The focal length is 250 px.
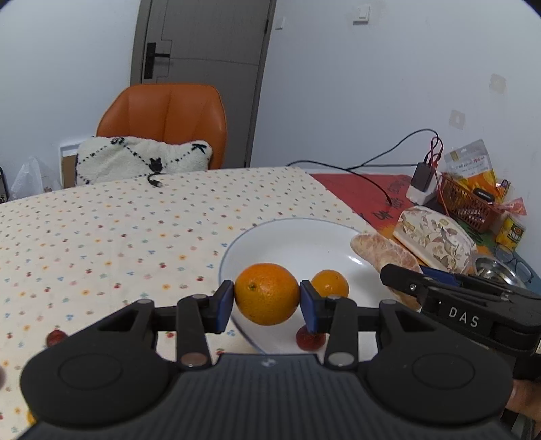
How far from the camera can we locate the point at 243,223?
1.149ft

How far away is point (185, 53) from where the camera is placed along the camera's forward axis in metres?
1.23

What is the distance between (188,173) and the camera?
467 millimetres

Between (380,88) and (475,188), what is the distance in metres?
0.56

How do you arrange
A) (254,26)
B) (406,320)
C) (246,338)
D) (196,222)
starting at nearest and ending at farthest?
1. (406,320)
2. (246,338)
3. (196,222)
4. (254,26)

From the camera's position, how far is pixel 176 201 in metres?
0.37

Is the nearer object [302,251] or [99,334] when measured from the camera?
[99,334]

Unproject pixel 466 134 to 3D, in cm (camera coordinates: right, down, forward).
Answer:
(62.0, -28.7, 56.2)

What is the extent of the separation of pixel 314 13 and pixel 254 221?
4.383ft

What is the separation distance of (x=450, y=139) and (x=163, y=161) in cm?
92.9

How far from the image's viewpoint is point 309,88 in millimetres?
1179

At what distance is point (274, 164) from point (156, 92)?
37.67 inches

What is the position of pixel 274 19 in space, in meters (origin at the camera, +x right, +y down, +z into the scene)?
(0.043, -1.419, 1.297)

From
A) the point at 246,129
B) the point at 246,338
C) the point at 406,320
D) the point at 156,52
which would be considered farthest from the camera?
the point at 246,129

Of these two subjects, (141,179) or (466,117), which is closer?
(141,179)

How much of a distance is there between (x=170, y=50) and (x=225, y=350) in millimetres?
1633

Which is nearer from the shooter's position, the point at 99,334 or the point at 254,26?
the point at 99,334

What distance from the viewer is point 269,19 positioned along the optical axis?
51.28 inches

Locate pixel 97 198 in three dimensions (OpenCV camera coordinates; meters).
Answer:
(-0.282, -0.046, 0.347)

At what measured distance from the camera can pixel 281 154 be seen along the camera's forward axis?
1517 mm

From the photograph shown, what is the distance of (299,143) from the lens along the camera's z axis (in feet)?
4.40

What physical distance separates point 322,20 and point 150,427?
147.2 cm

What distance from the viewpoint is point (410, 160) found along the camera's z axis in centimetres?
78.2
